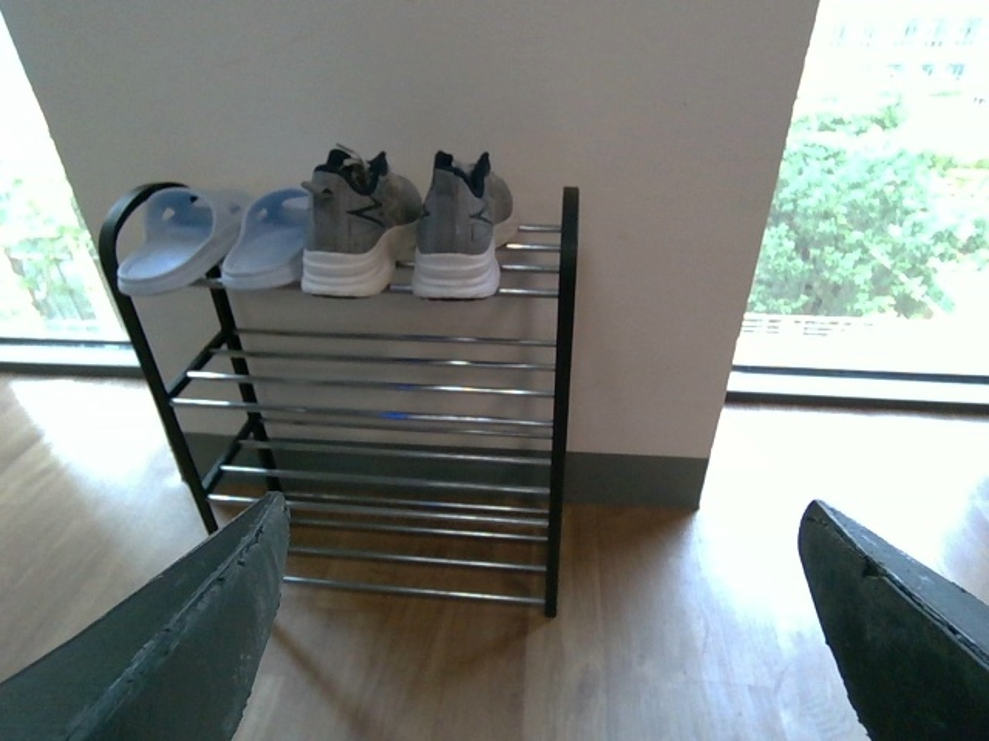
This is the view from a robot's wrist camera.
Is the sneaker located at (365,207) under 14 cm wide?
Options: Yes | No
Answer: Yes
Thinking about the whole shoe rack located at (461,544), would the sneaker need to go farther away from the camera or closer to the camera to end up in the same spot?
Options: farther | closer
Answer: farther
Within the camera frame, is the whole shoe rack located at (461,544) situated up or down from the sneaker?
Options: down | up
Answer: down
